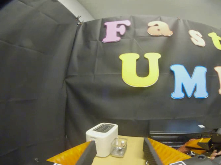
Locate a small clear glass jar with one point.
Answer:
(119, 146)

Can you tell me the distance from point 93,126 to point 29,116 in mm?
566

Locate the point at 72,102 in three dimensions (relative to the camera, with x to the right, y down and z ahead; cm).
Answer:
(-36.6, 20.4, 94.1)

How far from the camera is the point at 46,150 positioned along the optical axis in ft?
1.879

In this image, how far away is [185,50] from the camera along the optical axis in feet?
2.602

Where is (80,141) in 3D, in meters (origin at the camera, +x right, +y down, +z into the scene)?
(-0.325, 0.682, 0.906)

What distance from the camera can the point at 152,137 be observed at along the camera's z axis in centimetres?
42.3

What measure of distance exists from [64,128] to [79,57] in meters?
0.825

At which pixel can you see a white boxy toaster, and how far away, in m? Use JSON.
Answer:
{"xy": [102, 134], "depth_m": 0.478}

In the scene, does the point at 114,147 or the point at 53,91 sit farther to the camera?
the point at 53,91

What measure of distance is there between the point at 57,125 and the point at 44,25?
3.495 ft

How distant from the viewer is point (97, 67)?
3.210ft

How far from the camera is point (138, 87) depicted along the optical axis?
82.5 centimetres

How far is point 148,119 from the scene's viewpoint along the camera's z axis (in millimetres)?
763

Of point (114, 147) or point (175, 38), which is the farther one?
point (175, 38)

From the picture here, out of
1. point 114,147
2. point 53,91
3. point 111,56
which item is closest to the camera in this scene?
point 114,147

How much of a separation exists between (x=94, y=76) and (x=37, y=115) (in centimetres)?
62.3

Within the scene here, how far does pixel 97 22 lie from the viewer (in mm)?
1176

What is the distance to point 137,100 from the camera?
81.5cm
